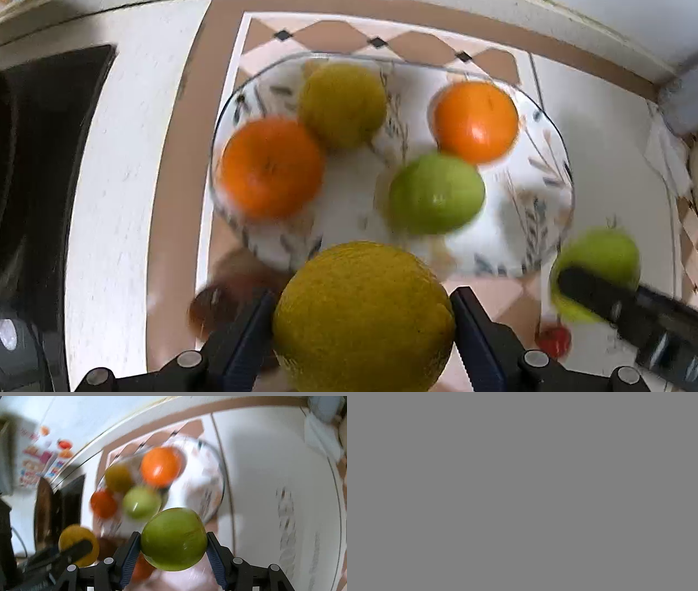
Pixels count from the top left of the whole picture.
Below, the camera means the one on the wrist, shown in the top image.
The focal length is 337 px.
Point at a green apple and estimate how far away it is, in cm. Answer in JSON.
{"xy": [435, 193], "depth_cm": 18.9}
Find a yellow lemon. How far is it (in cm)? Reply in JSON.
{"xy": [364, 328], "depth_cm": 8.7}
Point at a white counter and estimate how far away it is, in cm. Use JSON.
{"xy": [127, 187], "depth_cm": 22.1}
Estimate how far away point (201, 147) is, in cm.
23.5
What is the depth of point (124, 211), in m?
0.217
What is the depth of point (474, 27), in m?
0.298
